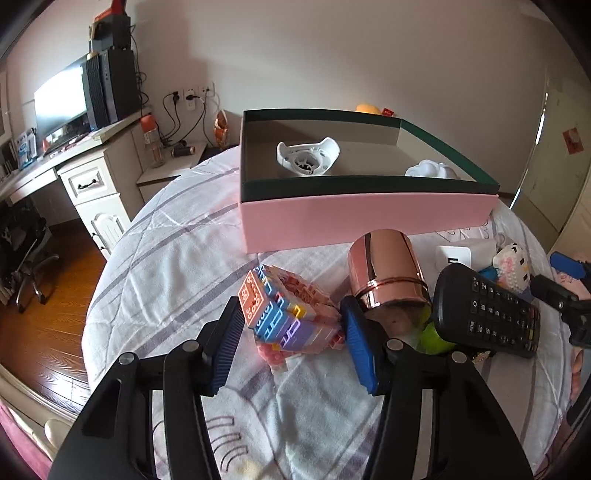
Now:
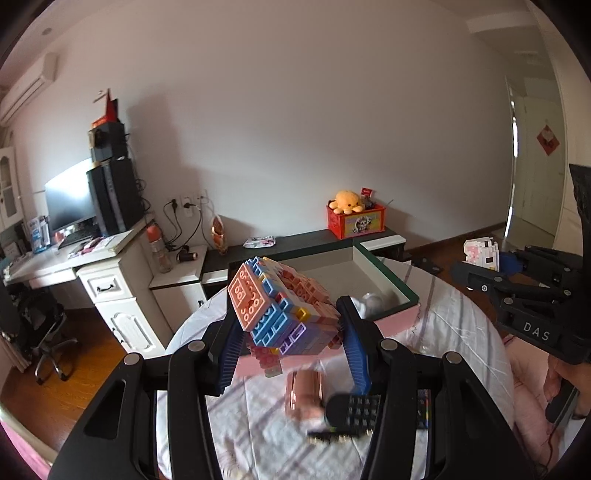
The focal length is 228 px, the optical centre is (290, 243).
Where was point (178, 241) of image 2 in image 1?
[176, 136]
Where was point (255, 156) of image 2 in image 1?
[273, 53]
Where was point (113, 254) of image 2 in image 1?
[99, 142]
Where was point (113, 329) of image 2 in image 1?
[93, 235]
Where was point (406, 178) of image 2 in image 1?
[429, 111]
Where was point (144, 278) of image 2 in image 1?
[131, 174]
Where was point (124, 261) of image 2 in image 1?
[111, 152]
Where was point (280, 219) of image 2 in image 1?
hidden
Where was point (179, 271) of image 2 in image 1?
[173, 165]
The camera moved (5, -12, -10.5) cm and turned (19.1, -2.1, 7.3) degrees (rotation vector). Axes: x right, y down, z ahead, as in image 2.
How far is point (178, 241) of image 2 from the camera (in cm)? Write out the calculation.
Same point in image 1: (176, 136)
Lens distortion: too large to triangulate
Depth by eye ≈ 130.2 cm
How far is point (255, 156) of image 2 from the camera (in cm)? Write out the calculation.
Same point in image 1: (273, 53)
Lens distortion: too large to triangulate
Depth by eye ≈ 123.8 cm
